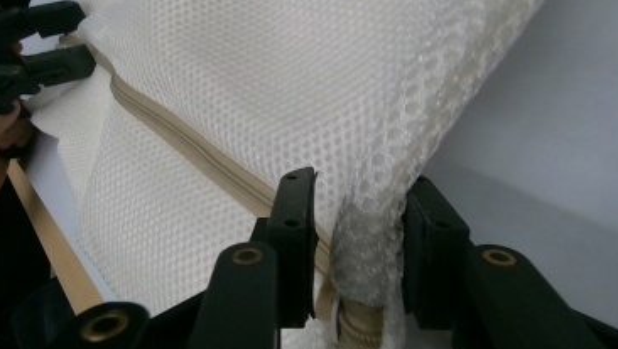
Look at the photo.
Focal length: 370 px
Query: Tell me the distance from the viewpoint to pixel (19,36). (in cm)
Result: I'd say 30.4 cm.
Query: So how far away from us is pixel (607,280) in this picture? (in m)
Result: About 0.096 m from the camera.
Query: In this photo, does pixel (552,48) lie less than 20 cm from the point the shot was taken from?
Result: yes
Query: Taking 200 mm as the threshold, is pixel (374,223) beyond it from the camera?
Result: no
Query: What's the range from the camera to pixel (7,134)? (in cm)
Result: 32.7 cm from the camera.
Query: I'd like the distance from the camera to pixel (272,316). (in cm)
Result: Pixel (272,316) sits about 5.5 cm away.
